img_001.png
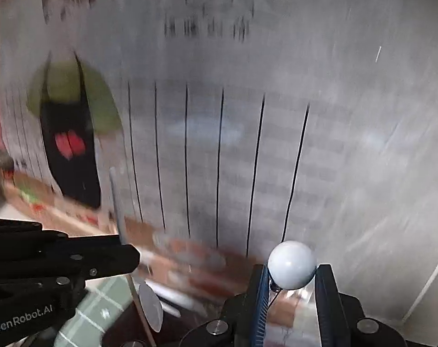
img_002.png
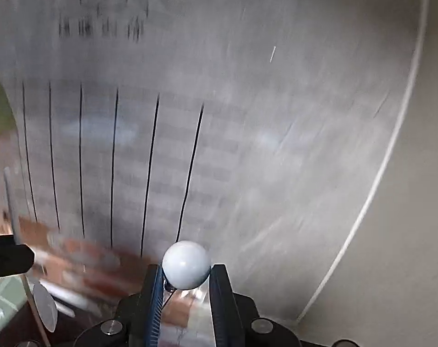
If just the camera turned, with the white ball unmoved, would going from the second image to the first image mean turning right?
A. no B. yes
A. no
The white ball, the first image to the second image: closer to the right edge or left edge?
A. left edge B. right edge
A. left edge
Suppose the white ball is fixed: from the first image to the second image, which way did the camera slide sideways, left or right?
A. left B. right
B. right
